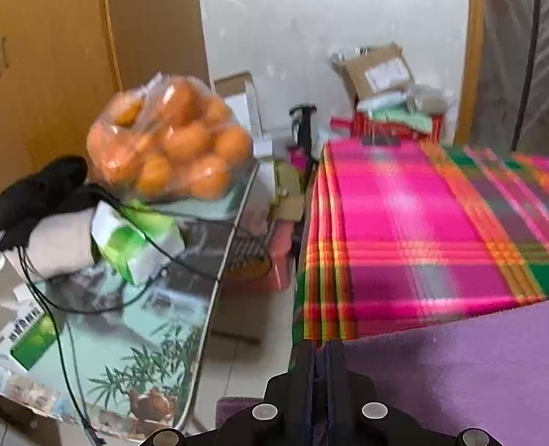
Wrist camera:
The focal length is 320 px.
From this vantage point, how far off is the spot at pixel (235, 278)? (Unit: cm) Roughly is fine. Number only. 108
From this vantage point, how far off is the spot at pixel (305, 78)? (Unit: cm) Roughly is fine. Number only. 111
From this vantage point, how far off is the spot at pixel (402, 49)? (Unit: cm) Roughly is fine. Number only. 96
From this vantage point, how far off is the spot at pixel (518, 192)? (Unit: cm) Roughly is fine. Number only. 27
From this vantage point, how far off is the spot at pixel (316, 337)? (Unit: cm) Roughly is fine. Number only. 17
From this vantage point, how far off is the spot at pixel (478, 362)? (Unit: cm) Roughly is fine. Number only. 12
